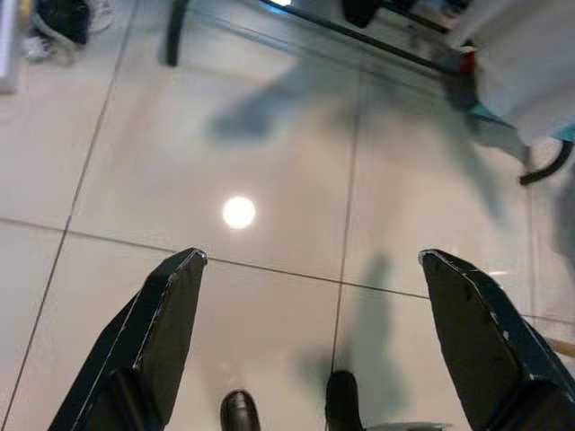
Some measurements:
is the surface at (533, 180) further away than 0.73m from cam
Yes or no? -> yes
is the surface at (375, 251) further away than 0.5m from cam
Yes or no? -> yes
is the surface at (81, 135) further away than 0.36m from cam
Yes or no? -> yes
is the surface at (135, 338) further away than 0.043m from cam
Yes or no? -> yes
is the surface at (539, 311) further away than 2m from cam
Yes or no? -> no
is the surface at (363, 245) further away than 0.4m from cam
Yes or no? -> yes
